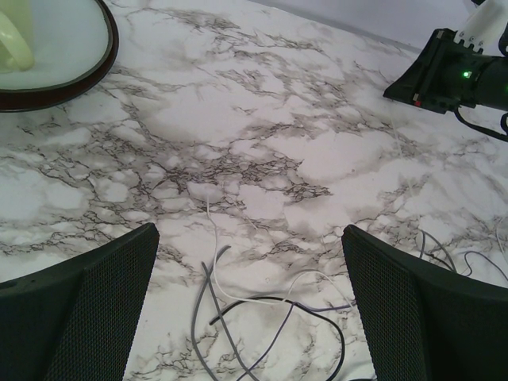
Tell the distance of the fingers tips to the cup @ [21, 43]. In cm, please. 22.1 centimeters.
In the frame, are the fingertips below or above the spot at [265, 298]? Above.
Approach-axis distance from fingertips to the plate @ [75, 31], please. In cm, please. 26.2 centimeters.
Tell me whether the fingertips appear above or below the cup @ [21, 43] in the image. Below.
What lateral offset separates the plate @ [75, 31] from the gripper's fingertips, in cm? Left: 18.6 centimeters.
